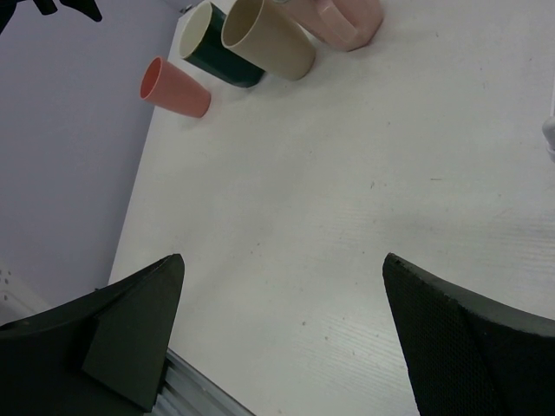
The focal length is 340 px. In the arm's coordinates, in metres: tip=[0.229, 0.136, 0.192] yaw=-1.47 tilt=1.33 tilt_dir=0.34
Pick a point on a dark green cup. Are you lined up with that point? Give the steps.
Dark green cup: pixel (201, 48)
Going straight down, the gripper lands at: (444, 291)
Offset right in the image ≈ -0.217 m
Offset up in the image ≈ 0.327 m
Image right, in the arm's axes = (cos(yaw), sin(yaw)) = (cos(-1.47), sin(-1.47)) = (0.101, -0.995)
Image up, in the arm's axes = (-sin(yaw), cos(yaw)) = (0.995, 0.101)
Move = offset right × image right + offset up × image up = -0.217 × (0.101, -0.995) + 0.327 × (0.995, 0.101) = (0.303, 0.249) m
Target = tip + move = (0.229, 0.136) + (0.303, 0.249) = (0.532, 0.385) m
Length of the move = √(0.303² + 0.249²) = 0.392 m
Lined up (within 0.02 m)? 0.392 ≥ 0.02, so no
